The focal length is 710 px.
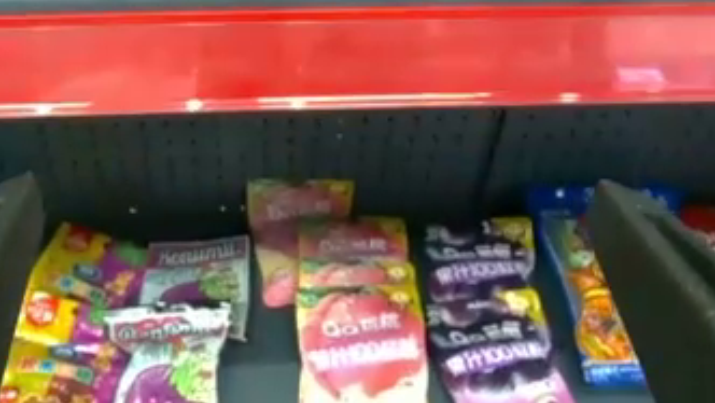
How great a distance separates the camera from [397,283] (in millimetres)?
673

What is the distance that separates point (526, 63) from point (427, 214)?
48.2cm

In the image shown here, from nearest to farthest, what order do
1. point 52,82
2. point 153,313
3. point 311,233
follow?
point 52,82 → point 153,313 → point 311,233

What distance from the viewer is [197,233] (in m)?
0.739

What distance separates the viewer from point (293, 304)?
678 millimetres

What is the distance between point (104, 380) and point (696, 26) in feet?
1.629

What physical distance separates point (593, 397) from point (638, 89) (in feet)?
1.315

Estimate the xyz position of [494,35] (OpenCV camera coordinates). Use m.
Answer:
(0.054, -0.066, 0.299)

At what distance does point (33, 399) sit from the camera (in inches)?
21.72

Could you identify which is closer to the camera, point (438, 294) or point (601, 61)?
point (601, 61)

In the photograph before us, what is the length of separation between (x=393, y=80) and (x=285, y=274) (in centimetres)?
42.1

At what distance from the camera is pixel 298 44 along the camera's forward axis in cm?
28.7

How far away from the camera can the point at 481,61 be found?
11.89 inches

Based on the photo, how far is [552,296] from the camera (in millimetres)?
702

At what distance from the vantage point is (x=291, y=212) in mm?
743

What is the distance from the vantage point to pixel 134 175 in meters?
0.707

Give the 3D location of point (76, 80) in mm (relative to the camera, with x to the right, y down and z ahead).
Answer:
(-113, -49, 278)

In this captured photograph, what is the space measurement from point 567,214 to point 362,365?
0.282 metres

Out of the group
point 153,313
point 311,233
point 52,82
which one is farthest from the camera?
point 311,233

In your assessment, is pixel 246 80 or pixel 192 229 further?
pixel 192 229

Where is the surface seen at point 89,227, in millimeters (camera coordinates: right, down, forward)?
(-283, 28, 725)

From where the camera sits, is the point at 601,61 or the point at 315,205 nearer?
the point at 601,61

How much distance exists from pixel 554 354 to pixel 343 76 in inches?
17.81
